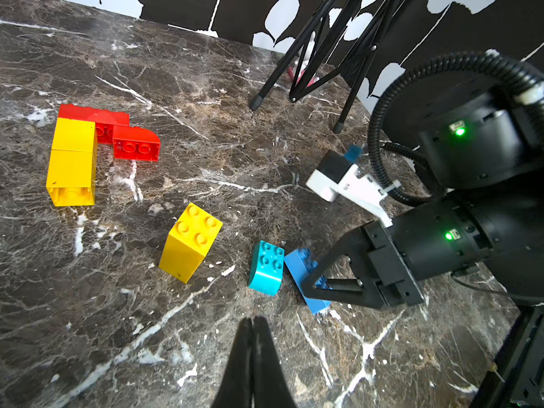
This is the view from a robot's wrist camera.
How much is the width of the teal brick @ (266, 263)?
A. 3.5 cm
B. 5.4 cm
A. 3.5 cm

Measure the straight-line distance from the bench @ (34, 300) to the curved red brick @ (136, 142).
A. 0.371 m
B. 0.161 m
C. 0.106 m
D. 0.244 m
B. 0.161 m

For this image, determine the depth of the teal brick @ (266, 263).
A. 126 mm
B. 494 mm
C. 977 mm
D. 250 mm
D. 250 mm

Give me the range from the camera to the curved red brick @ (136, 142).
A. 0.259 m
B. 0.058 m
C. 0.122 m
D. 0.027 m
A. 0.259 m

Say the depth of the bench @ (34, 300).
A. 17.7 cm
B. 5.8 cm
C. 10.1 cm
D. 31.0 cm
A. 17.7 cm

